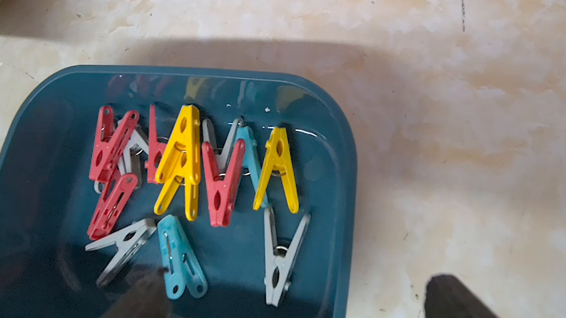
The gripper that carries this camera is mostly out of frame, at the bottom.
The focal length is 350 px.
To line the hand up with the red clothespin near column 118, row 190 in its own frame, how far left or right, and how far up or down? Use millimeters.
left: 131 millimeters, down: 84 millimeters
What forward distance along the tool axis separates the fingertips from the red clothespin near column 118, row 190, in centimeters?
14.8 centimeters
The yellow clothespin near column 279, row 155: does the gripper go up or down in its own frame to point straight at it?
down
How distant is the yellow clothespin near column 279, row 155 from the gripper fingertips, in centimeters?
15.2 centimeters
